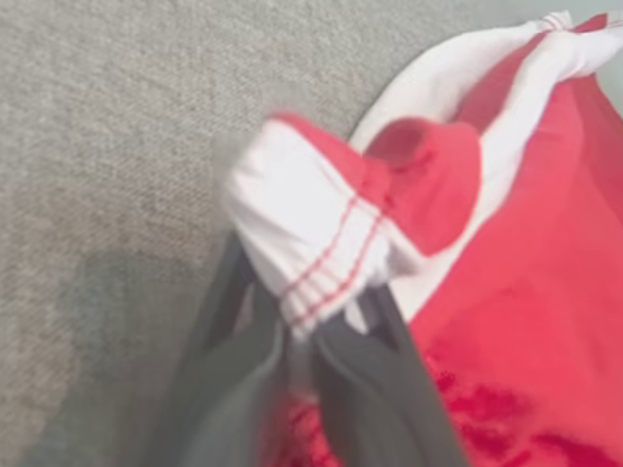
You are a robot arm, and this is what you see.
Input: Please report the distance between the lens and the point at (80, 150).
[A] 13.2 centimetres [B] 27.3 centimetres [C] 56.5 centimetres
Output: [A]
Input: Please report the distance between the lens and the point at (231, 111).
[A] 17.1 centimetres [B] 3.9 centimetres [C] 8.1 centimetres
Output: [A]
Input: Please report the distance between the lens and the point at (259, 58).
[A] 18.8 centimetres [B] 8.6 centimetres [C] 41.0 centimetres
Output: [A]
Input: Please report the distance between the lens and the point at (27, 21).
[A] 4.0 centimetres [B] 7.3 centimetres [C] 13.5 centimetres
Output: [C]
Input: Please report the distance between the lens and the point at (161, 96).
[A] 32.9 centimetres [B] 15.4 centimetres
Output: [B]
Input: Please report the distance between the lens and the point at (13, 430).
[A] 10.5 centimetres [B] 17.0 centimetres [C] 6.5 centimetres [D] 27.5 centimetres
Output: [A]
